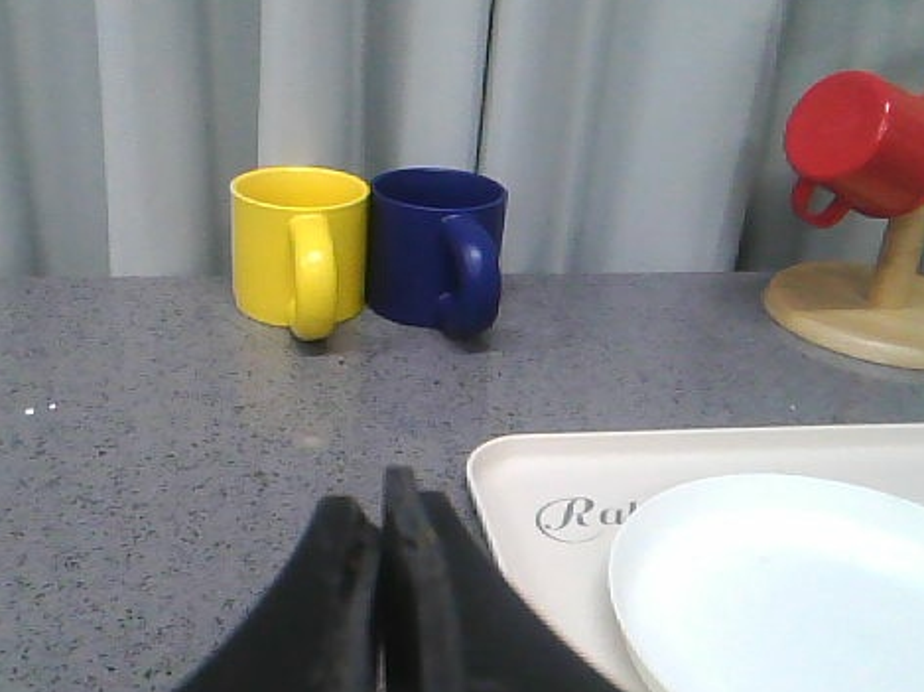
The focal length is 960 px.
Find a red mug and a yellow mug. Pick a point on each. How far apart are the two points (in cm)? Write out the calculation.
Red mug: pixel (869, 140), depth ≈ 53.3 cm
Yellow mug: pixel (300, 215), depth ≈ 57.5 cm
Gap in the image plane ≈ 31.8 cm
Depth gap = 57.5 − 53.3 = 4.2 cm
Distance = √(gap in the image plane² + depth gap²) = √(31.8² + 4.2²) = 32.1 cm
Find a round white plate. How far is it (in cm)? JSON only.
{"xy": [812, 620], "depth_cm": 38.6}
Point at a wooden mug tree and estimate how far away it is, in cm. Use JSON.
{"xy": [885, 314], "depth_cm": 63.4}
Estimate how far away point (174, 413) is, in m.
0.513
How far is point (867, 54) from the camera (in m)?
0.670
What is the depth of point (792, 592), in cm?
40.0
